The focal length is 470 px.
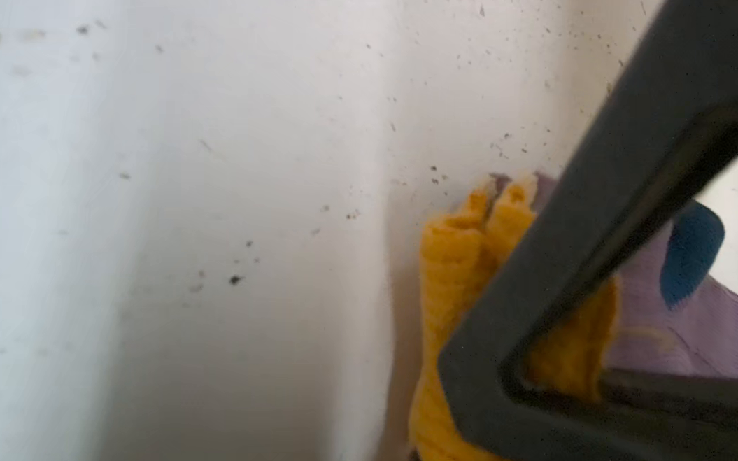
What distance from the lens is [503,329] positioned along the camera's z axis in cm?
6.8

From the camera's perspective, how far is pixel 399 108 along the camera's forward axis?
0.393ft

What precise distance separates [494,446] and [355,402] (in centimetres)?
4.4

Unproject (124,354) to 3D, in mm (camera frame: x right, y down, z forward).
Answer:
(-40, 19, 88)

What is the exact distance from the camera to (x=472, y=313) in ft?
0.24

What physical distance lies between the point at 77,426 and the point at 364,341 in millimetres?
54

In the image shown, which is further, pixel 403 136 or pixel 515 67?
pixel 515 67

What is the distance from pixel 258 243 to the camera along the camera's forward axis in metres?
0.10

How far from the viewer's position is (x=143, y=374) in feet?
0.29

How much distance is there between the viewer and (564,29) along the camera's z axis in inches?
6.51

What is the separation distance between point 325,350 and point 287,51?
6.2 cm

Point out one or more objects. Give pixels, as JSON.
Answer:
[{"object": "cuff", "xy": [453, 269]}]

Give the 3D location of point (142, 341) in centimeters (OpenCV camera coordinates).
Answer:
(-3.8, 1.8, 8.9)

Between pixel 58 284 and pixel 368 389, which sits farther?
pixel 368 389

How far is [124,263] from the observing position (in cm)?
8.8

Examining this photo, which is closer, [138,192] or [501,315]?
[501,315]

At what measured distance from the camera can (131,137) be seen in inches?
3.47

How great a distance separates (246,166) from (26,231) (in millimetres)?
35
